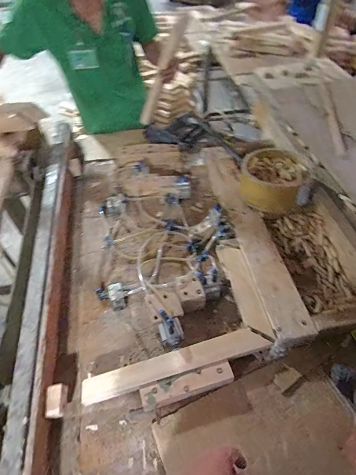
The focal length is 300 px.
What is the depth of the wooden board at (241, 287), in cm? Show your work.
Opposite edges: (226, 245), (264, 336)
True size ≈ 26.8 cm
Apparent size = √((264 − 226)² + (336 − 245)²) = 99 px
Depth = focal length × true size / apparent size = 300 × 26.8 / 99 = 81.2 cm
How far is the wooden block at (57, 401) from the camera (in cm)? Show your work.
Opposite edges: (57, 383), (55, 419)
True size ≈ 7.9 cm
Apparent size = √((57 − 55)² + (419 − 383)²) = 36 px
Depth = focal length × true size / apparent size = 300 × 7.9 / 36 = 65.8 cm
